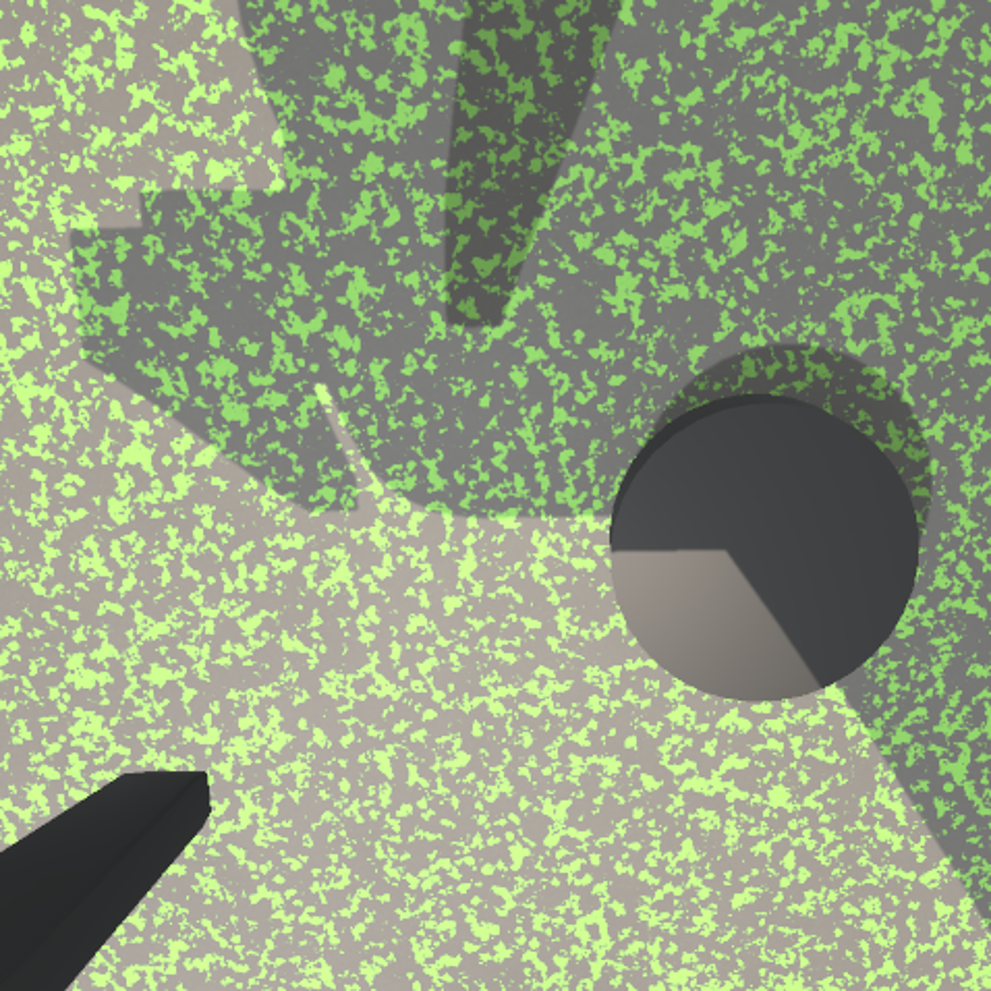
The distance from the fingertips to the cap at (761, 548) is 6 cm.
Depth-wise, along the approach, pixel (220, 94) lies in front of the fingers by 7 cm.
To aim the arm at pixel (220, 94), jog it 7 cm left and 7 cm up.
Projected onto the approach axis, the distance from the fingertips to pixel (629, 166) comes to 7 cm.
